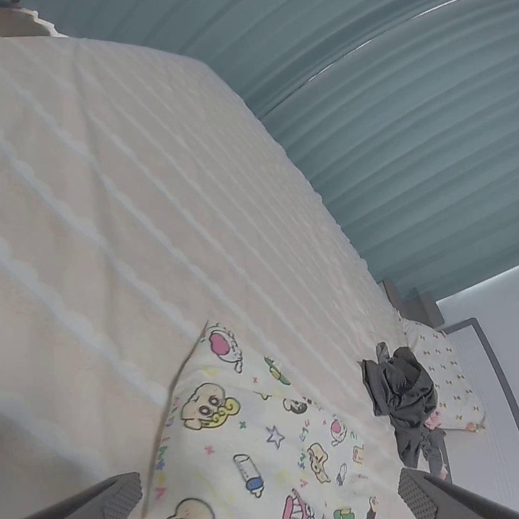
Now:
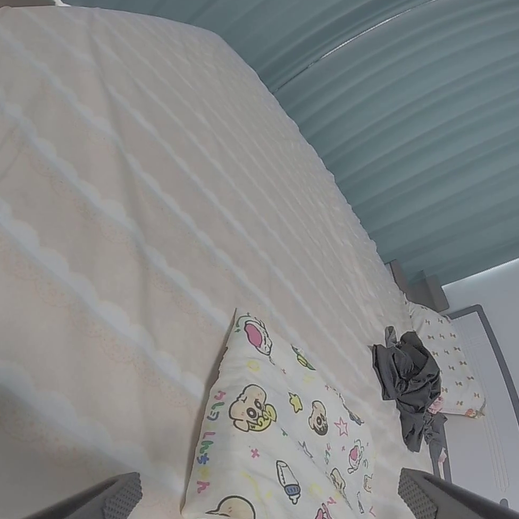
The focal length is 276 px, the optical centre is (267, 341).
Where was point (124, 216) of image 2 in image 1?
[96, 232]
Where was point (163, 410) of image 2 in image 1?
[125, 418]
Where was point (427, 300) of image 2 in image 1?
[422, 317]
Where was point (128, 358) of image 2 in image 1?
[91, 365]
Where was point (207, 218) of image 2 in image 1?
[181, 235]
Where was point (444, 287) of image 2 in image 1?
[438, 302]
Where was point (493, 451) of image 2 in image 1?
[496, 464]
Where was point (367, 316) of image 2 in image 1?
[356, 332]
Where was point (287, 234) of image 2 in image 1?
[268, 251]
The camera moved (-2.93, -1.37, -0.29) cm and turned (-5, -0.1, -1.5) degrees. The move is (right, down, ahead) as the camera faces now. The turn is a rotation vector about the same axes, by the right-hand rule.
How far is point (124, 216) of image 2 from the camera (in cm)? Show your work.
Match in image 1: (96, 232)
Lens distortion: too large to triangulate
Depth by eye: about 21.6 cm
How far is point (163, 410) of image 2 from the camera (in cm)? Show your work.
Match in image 1: (125, 418)
Lens distortion: too large to triangulate
Depth by eye: about 19.4 cm
